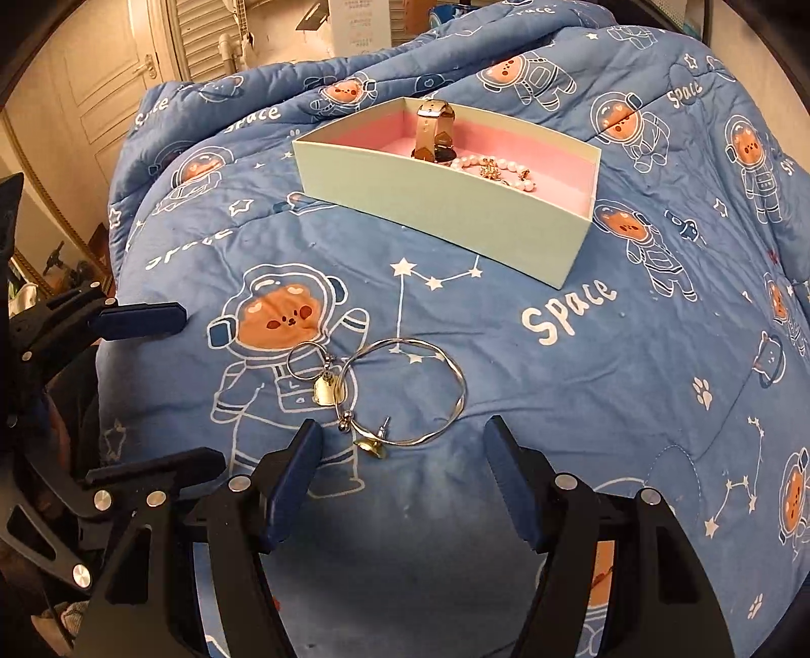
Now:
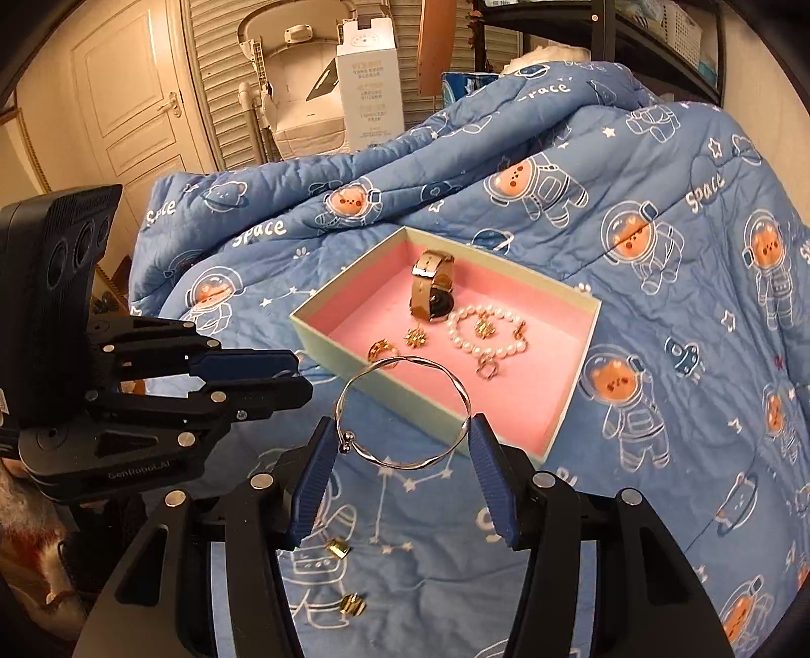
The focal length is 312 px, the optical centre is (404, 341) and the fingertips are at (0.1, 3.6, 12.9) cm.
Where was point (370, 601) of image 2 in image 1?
[396, 442]
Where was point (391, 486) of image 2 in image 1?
[411, 286]
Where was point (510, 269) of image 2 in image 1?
[511, 123]
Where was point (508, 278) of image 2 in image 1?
[509, 133]
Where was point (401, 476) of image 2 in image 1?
[422, 276]
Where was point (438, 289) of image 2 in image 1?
[439, 146]
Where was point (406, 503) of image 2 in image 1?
[432, 304]
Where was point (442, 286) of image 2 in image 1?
[443, 144]
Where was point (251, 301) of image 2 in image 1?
[243, 167]
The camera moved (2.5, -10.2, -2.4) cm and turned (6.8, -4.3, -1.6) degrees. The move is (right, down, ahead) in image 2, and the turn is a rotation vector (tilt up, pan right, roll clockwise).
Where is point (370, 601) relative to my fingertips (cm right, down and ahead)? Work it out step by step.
Same point in image 1: (396, 442)
Lens distortion: too large to triangulate
Depth ≈ 13.6 cm
Right of the camera ≈ -2.0 cm
Down from the camera ≈ 15.5 cm
From the fingertips = (right, down, depth) - fingertips = (-2.0, 15.5, 13.6) - (0.1, 3.6, 12.9) = (-2.1, 11.9, 0.7) cm
If I closed now, would that point be between the fingertips? no
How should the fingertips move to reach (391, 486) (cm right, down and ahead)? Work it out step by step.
Same point in image 1: (411, 286)
Lens distortion: too large to triangulate
Depth ≈ 18.4 cm
Right of the camera ≈ -0.8 cm
Down from the camera ≈ 9.3 cm
From the fingertips = (right, down, depth) - fingertips = (-0.8, 9.3, 18.4) - (0.1, 3.6, 12.9) = (-0.9, 5.7, 5.5) cm
If I closed now, would that point be between the fingertips? no
